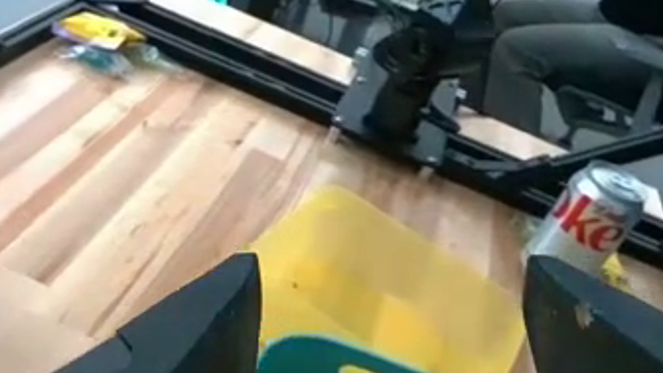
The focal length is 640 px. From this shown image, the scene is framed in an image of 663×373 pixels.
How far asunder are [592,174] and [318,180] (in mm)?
252

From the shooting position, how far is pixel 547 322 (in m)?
0.095

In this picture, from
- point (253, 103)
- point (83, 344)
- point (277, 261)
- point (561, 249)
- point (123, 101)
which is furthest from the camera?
point (253, 103)

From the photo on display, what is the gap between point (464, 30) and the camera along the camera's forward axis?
0.592 meters

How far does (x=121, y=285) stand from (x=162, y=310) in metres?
0.401

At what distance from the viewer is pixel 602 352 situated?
0.263 feet

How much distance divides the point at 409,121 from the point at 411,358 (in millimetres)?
279

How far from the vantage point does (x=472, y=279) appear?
0.489 meters

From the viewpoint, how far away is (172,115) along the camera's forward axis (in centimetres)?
63.3

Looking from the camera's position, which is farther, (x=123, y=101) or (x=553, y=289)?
(x=123, y=101)

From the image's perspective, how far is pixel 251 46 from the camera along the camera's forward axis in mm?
753

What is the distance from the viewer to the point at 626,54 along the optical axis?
1.585 m

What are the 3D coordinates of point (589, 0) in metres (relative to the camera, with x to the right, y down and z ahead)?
(0.710, -0.511, 1.736)

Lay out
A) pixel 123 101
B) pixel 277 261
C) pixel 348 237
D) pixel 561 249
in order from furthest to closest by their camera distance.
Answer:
pixel 123 101, pixel 561 249, pixel 348 237, pixel 277 261

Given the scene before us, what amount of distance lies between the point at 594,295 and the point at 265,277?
387 millimetres

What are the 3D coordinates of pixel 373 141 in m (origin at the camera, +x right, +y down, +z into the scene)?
(0.046, -0.048, 0.680)

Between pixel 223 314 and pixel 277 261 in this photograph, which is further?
pixel 277 261

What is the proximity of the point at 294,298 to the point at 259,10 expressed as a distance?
5.679 feet

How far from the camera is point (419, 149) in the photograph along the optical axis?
68.7cm

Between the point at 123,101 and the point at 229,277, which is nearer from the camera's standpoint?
the point at 229,277

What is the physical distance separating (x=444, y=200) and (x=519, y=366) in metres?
0.202

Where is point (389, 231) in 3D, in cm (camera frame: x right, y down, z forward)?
(4.6, 3.6, 50.5)

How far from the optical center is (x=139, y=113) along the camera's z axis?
0.618 meters
